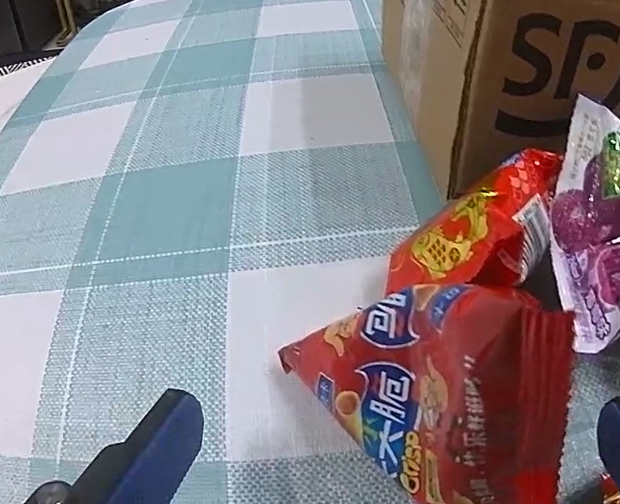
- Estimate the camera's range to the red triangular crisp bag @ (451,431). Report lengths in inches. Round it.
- The red triangular crisp bag @ (451,431) sits about 4 inches away.
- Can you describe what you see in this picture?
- I see two red snack packets, a purple and white packet and a cardboard box on a checked tablecloth, with the dark tips of my gripper at the bottom left and right edges.
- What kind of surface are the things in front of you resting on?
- They are on a table covered with a teal and white checked cloth.
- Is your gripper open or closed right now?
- It's open.
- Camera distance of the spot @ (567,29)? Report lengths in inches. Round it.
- That's 6 inches.
